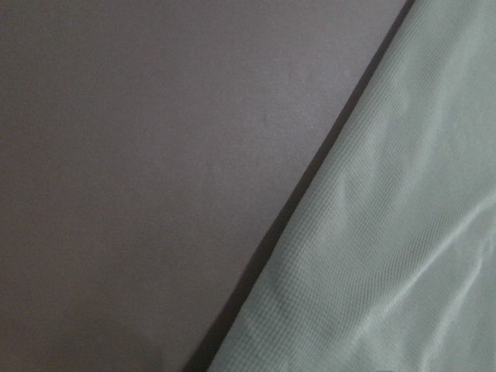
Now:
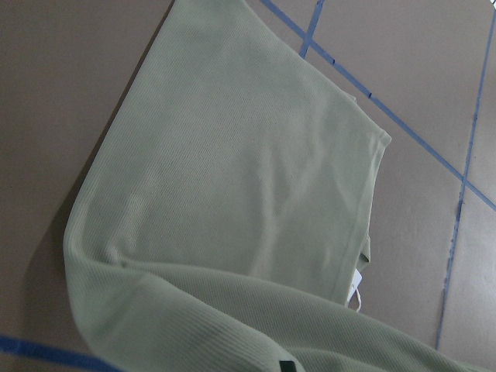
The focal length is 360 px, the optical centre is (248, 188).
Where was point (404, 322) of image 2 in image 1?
out of view
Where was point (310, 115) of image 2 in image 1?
out of view
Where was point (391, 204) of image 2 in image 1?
out of view
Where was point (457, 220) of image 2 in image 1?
out of view
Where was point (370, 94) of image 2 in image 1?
out of view
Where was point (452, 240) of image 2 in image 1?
out of view
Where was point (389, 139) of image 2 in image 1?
out of view
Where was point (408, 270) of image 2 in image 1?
out of view
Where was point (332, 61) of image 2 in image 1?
out of view
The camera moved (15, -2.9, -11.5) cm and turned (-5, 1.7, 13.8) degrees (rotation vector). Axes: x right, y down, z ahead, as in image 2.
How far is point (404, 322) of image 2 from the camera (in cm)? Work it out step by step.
In image 1: out of view, so can't triangulate
Depth: about 51.2 cm
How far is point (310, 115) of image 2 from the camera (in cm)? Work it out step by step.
In image 1: out of view, so can't triangulate
Depth: about 44.0 cm
